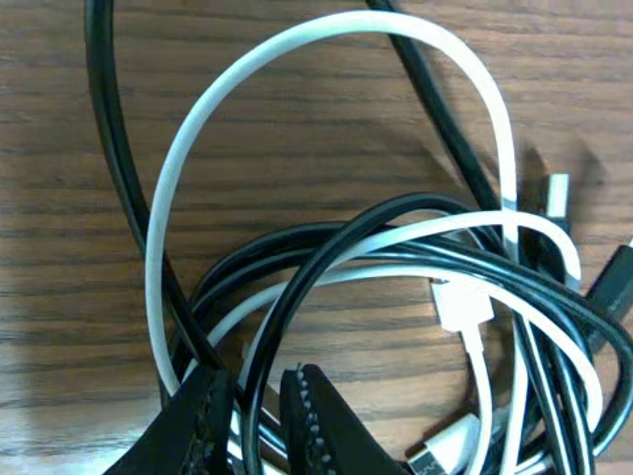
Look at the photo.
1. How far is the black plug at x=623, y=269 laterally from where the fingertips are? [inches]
right 4.0
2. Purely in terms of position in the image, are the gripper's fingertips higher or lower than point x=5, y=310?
lower
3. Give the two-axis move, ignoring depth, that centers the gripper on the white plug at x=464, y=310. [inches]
right 2.3, then up 0.1
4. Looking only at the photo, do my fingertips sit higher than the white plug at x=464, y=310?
no
